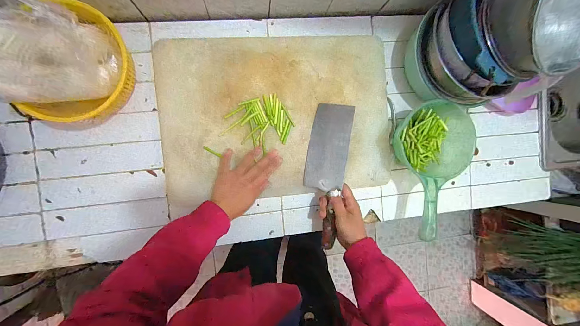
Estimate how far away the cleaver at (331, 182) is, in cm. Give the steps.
Edges: (345, 104), (323, 248)
Real size ≈ 30.8 cm
Apparent size = √((345 - 323)² + (248 - 104)²) = 146 px
Focal length ≈ 250 px
Distance = focal length × real size / apparent size = 250 × 30.8 / 146 = 52.7 cm
